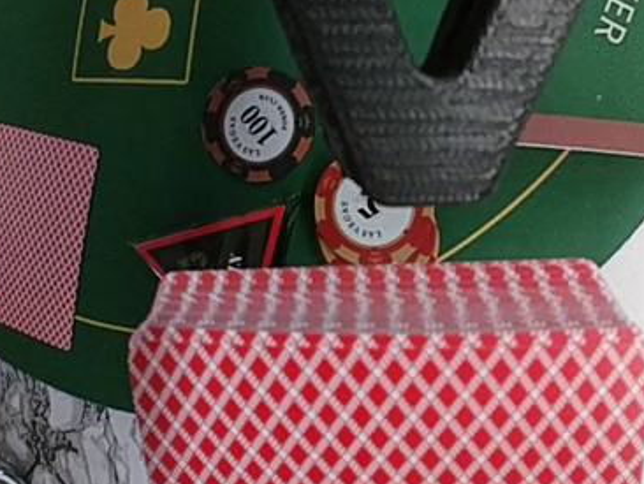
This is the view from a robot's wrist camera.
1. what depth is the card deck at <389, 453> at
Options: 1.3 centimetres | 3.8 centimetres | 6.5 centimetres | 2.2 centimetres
6.5 centimetres
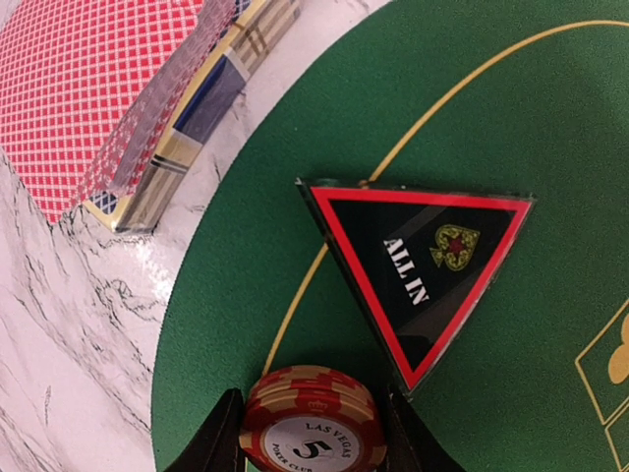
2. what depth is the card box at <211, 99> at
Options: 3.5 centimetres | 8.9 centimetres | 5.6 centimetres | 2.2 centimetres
8.9 centimetres
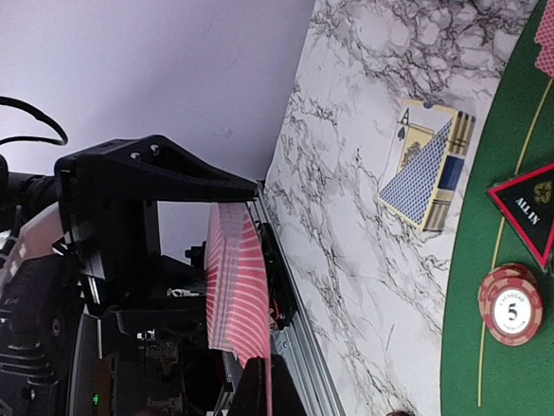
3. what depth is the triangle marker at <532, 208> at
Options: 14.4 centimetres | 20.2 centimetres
14.4 centimetres
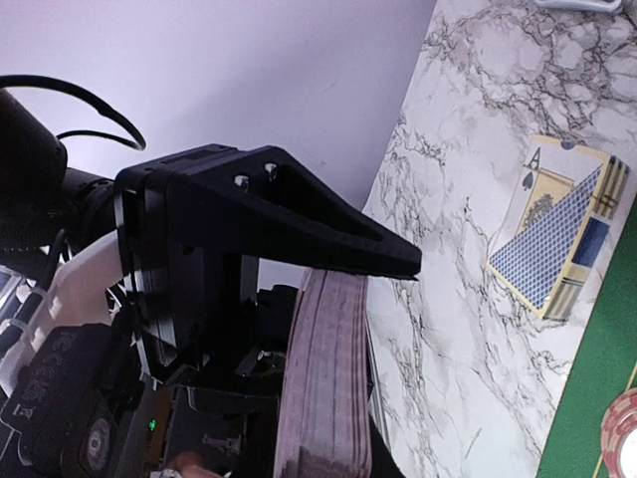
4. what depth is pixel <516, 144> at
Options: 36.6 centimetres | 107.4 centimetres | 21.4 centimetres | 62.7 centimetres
21.4 centimetres
